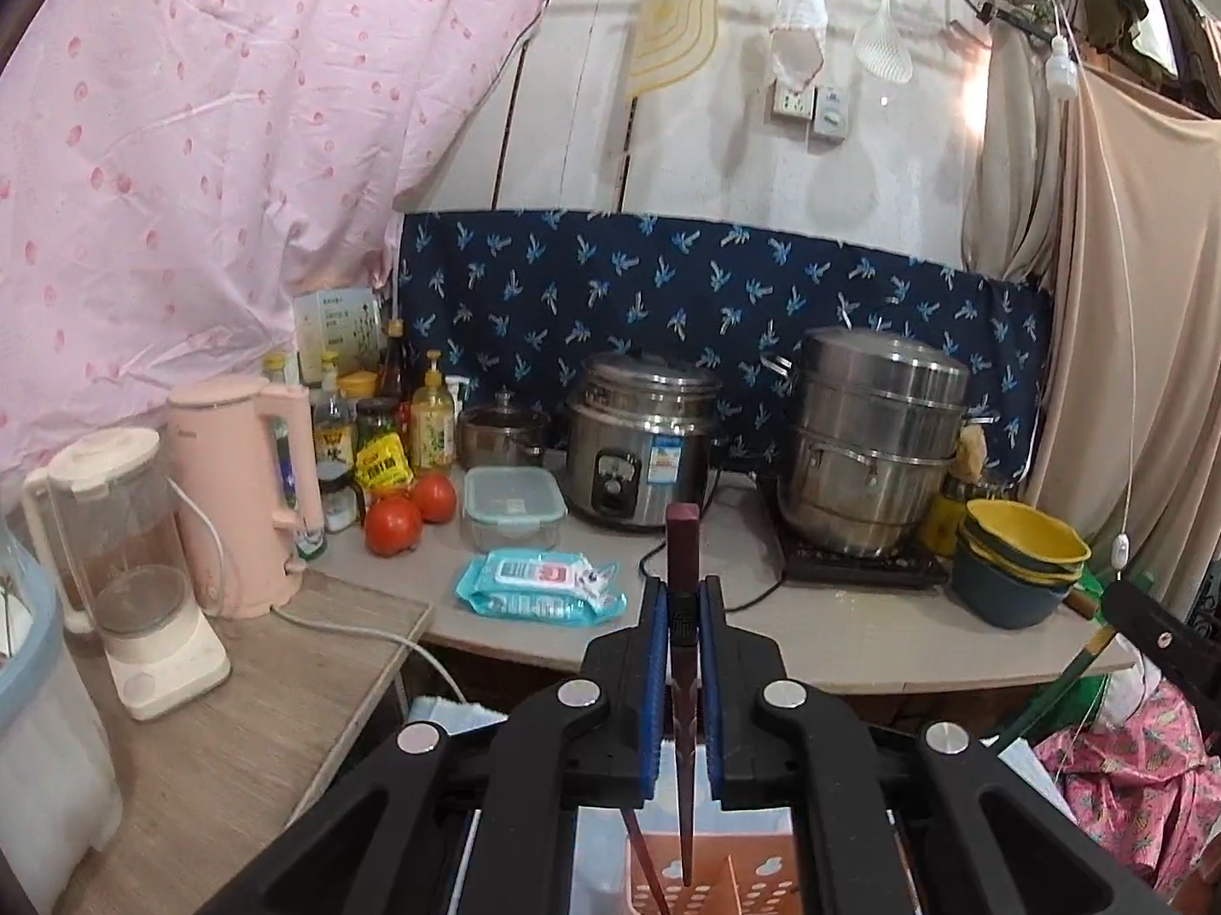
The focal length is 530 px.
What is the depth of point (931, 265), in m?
0.954
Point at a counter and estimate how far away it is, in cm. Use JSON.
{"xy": [852, 627], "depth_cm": 65.7}
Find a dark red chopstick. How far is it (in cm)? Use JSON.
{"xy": [682, 550], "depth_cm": 11.5}
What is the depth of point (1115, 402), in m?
0.851
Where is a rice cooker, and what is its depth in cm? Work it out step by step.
Position in the image: (643, 456)
Edge pixels: (569, 437), (709, 451)
Size in pixels = √((709 − 569)² + (451 − 437)²) = 141 px
Actual size ≈ 22.1 cm
Depth = focal length × actual size / size in pixels = 530 × 22.1 / 141 = 83.1 cm
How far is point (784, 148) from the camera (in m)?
0.993
